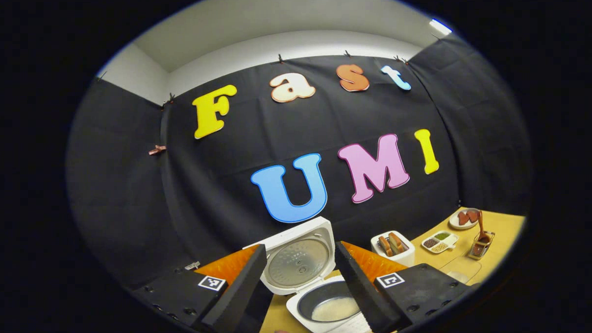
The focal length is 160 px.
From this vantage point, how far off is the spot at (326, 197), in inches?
Approximately 27.0 inches.

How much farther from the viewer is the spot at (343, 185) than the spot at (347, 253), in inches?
It's 23.1 inches farther away.

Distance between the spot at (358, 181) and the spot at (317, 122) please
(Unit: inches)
Estimated: 14.9 inches.

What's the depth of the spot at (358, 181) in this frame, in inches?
Roughly 27.2 inches from the viewpoint.

